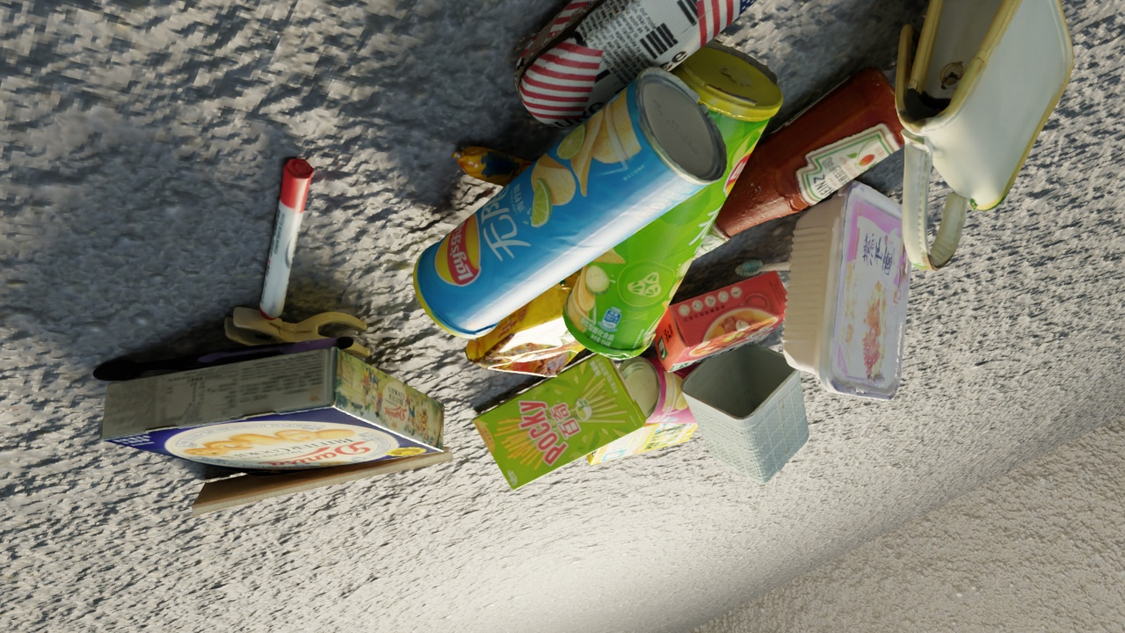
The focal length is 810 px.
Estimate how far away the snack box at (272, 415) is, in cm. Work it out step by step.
Edges: (102, 439), (426, 395)
True size across the line of sight ≈ 24.9 cm
Size in pixels = √((426 − 102)² + (439 − 395)²) = 327 px
Distance = focal length × true size / size in pixels = 810 × 24.9 / 327 = 61.7 cm
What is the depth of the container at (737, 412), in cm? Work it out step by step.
Edges: (715, 355), (767, 481)
True size across the line of sight ≈ 13.7 cm
Size in pixels = √((767 − 715)² + (481 − 355)²) = 136 px
Distance = focal length × true size / size in pixels = 810 × 13.7 / 136 = 81.6 cm
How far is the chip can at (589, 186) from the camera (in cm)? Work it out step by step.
Edges: (417, 301), (704, 111)
True size across the line of sight ≈ 20.6 cm
Size in pixels = √((704 − 417)² + (301 − 111)²) = 344 px
Distance = focal length × true size / size in pixels = 810 × 20.6 / 344 = 48.5 cm
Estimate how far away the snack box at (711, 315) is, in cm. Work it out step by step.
Edges: (653, 345), (786, 296)
True size across the line of sight ≈ 13.1 cm
Size in pixels = √((786 − 653)² + (345 − 296)²) = 142 px
Distance = focal length × true size / size in pixels = 810 × 13.1 / 142 = 74.7 cm
